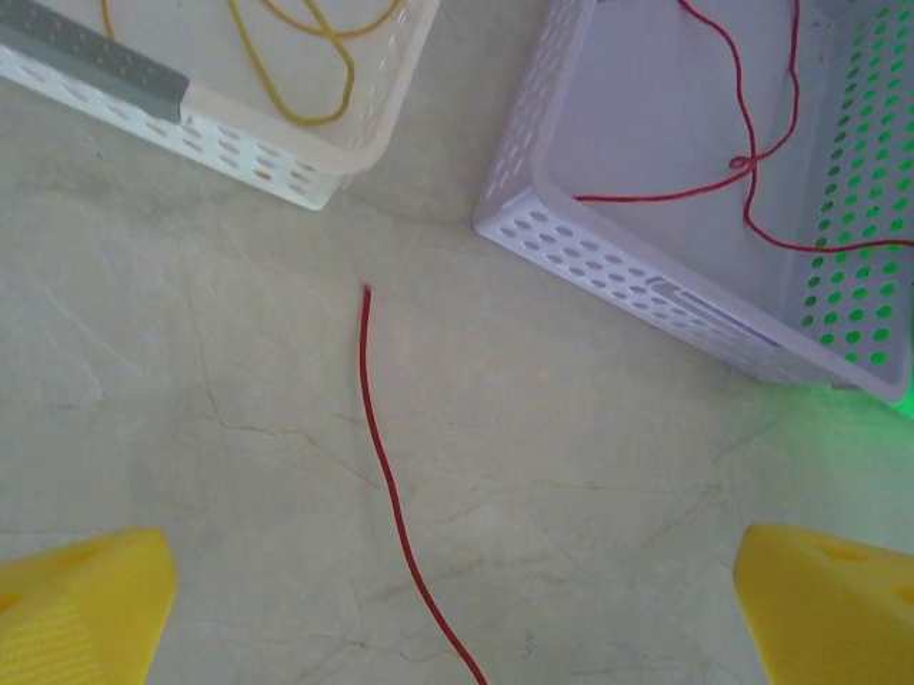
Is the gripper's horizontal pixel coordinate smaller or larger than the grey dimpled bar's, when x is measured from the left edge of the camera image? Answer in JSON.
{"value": "larger"}
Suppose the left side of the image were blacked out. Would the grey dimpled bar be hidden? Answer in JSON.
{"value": "yes"}
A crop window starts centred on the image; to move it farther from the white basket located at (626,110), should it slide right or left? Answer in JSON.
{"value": "left"}
